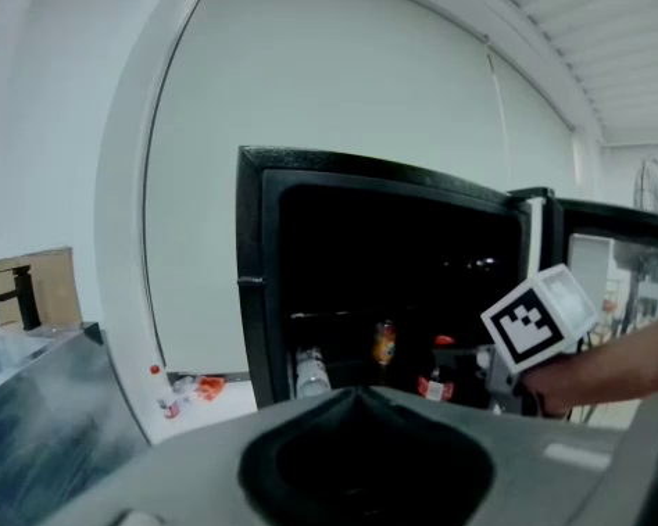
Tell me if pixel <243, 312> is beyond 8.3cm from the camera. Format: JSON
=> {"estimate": true}
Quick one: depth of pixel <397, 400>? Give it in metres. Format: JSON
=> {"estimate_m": 0.078}
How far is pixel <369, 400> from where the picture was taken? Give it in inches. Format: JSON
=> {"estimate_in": 3.4}
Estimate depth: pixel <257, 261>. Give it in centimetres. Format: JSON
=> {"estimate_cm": 16.8}
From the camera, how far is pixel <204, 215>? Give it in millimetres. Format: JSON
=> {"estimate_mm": 660}
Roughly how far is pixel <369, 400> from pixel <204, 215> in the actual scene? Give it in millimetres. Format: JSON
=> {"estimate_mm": 757}
